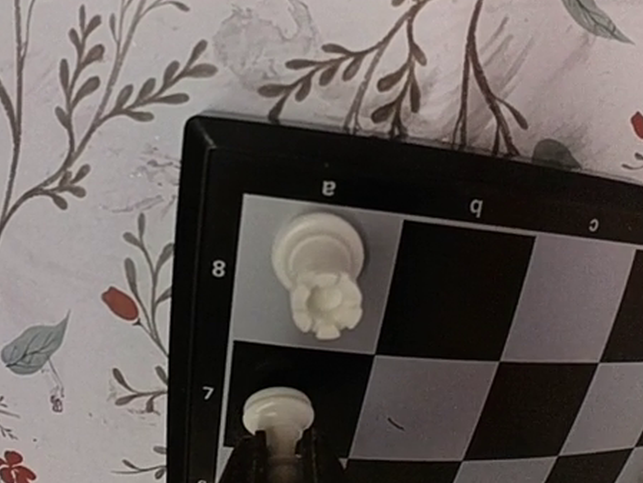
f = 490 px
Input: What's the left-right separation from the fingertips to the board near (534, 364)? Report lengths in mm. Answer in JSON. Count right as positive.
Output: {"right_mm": 62}
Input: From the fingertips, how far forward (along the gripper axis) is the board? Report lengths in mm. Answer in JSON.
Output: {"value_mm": 15}
